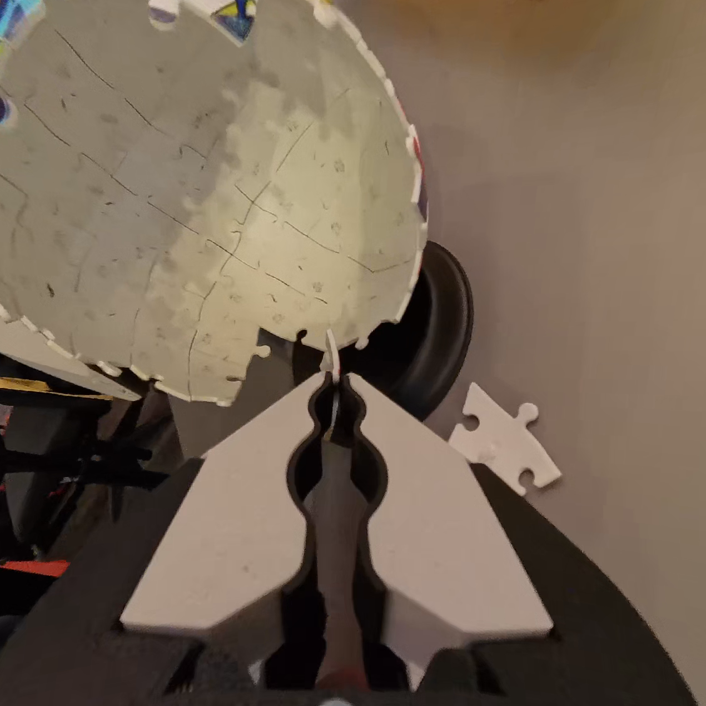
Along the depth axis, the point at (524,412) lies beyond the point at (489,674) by 85 mm.
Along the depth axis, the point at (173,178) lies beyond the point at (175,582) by 88 mm.
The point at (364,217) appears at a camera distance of 153 mm.
